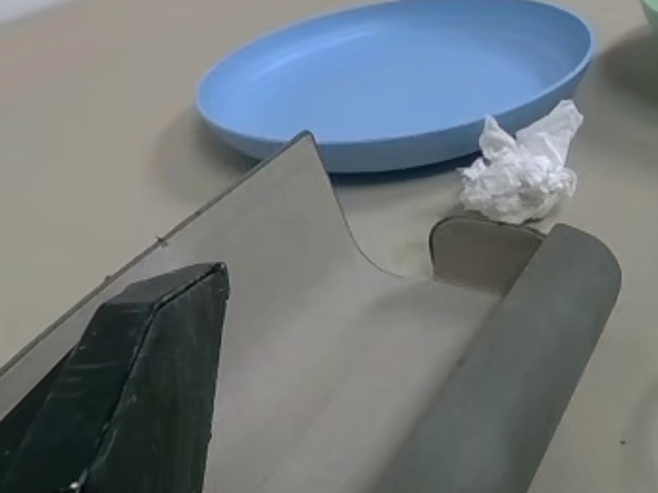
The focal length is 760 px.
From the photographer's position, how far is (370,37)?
43.0 cm

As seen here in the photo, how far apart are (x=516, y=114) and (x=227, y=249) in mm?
134

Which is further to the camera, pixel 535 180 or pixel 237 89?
pixel 237 89

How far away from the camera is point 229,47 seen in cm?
46.8

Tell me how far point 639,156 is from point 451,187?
6.9cm

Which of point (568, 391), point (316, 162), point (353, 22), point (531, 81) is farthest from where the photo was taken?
point (353, 22)

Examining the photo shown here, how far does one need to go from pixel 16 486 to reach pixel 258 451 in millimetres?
130

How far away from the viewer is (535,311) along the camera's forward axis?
0.585ft

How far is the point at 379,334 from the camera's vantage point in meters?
0.21

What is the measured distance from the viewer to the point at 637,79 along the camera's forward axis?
1.063 ft

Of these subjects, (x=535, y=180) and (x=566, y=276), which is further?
(x=535, y=180)

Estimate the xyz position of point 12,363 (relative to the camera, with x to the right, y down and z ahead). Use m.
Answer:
(-0.060, 0.022, 0.150)

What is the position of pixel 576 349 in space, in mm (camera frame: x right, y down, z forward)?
(58, 24, 176)

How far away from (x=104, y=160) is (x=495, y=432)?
0.25 m

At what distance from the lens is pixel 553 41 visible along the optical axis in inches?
14.22

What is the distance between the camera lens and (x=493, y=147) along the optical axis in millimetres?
266

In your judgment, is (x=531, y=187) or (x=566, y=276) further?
(x=531, y=187)

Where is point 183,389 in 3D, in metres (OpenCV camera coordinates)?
(-0.016, 0.016, 0.085)

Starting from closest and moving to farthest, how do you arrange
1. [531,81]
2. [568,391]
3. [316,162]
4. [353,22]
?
[568,391]
[316,162]
[531,81]
[353,22]

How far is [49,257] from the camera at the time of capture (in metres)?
0.28

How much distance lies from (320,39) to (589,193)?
225mm

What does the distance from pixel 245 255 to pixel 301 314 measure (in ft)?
0.09

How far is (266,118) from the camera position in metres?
0.35
